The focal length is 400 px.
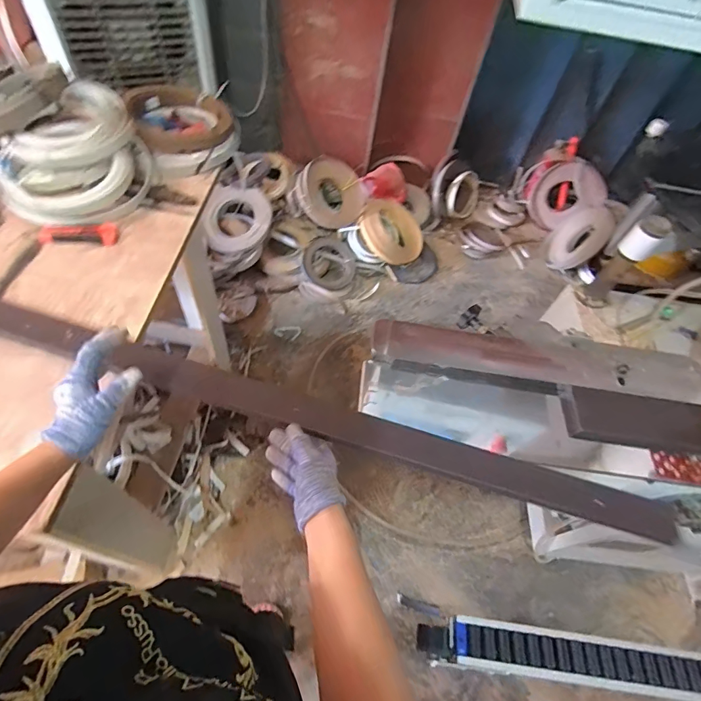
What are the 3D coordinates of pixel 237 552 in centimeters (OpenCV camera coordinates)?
(-32.7, 58.7, 115.7)

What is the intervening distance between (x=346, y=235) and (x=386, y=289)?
285 mm

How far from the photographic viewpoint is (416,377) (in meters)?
0.622

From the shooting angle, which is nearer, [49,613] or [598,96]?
[49,613]

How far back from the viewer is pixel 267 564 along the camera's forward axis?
3.761 ft

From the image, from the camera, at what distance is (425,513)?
1.242 metres

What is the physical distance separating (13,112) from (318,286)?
106.9 cm

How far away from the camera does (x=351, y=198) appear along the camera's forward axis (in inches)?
70.44

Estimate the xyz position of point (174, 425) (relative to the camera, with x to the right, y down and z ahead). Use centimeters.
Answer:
(-50.7, 21.7, 114.9)

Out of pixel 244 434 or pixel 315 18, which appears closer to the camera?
pixel 244 434

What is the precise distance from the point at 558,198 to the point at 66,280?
6.991 feet

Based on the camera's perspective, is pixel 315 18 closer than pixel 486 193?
Yes

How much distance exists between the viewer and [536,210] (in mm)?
2056

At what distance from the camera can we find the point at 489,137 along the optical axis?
1.842 metres

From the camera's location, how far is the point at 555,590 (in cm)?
111.4

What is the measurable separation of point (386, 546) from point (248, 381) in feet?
2.559

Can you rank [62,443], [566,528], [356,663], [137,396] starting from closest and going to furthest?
[356,663] < [62,443] < [566,528] < [137,396]

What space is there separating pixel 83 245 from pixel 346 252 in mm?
1144

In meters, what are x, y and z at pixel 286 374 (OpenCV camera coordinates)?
(-0.252, 0.094, 1.566)

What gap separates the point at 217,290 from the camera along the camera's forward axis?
1627 millimetres

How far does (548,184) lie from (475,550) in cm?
176.3

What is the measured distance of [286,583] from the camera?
1120 millimetres

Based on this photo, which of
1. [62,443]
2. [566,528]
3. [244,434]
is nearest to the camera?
[62,443]
